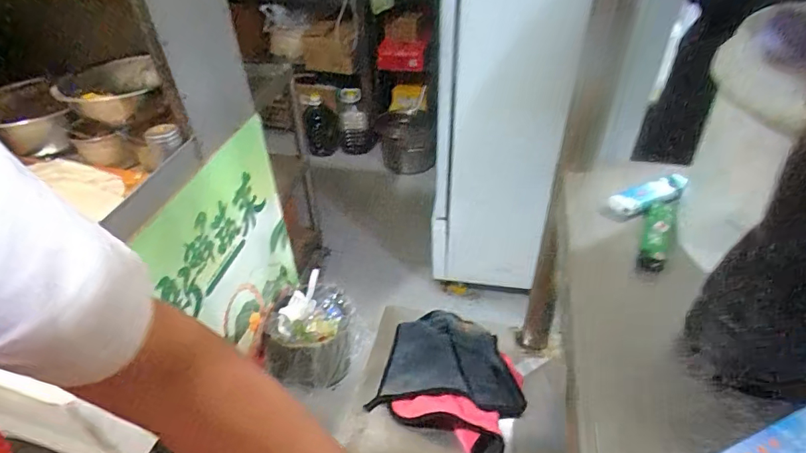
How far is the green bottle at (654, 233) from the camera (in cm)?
37.2
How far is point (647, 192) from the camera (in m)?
0.401
